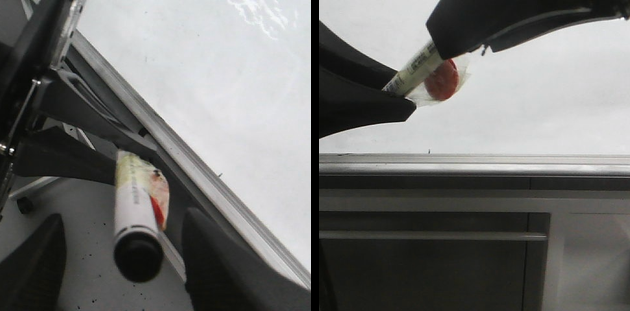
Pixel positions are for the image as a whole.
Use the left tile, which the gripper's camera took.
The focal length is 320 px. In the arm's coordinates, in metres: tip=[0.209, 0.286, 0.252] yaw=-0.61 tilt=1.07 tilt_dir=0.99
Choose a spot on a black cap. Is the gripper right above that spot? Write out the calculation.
Black cap: pixel (137, 258)
Spot straight below the gripper: (126, 234)
Offset right in the image ≈ 0.004 m
Offset up in the image ≈ -0.017 m
Image right, in the arm's axes = (cos(yaw), sin(yaw)) = (cos(-0.61), sin(-0.61)) = (0.820, -0.573)
Image up, in the arm's axes = (-sin(yaw), cos(yaw)) = (0.573, 0.820)
Move = offset right × image right + offset up × image up = 0.004 × (0.820, -0.573) + (-0.017) × (0.573, 0.820) = (-0.006, -0.016) m
Goal = tip + move = (0.209, 0.286) + (-0.006, -0.016) = (0.203, 0.270) m
Length of the move = √((-0.006)² + (-0.016)²) = 0.017 m
Lined up (within 0.02 m)? 0.017 < 0.02, so yes
